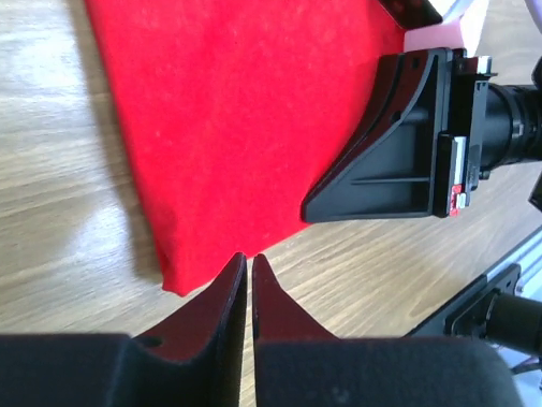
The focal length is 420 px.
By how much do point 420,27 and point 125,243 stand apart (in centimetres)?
22.7

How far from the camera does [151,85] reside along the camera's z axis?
0.188m

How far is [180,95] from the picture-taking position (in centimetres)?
19.7

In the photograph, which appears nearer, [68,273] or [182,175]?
[68,273]

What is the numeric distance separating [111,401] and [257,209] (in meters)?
0.208

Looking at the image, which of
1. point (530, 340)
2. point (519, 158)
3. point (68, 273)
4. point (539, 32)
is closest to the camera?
point (68, 273)

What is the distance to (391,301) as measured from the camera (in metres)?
0.364

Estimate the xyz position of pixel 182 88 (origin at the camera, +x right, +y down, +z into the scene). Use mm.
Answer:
(-41, -54, 198)

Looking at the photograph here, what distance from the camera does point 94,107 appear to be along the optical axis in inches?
7.06

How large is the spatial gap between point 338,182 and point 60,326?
0.167m

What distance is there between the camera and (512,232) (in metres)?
0.552

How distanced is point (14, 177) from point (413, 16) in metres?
0.247

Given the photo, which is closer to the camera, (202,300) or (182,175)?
(202,300)

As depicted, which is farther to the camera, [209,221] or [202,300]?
[209,221]

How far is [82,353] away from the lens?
32 mm

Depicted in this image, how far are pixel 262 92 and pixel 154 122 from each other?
67 millimetres

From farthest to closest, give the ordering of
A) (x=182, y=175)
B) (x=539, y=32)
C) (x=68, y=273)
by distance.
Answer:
(x=539, y=32) → (x=182, y=175) → (x=68, y=273)

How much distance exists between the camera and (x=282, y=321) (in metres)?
0.085

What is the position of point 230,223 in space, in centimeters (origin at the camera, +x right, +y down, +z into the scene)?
(-2.2, 1.1, 22.8)

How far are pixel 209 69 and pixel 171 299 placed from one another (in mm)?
117

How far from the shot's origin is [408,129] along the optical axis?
0.852 feet

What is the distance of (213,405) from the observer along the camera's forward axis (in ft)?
0.195

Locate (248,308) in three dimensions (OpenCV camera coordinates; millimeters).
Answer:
(-5, 24, 94)
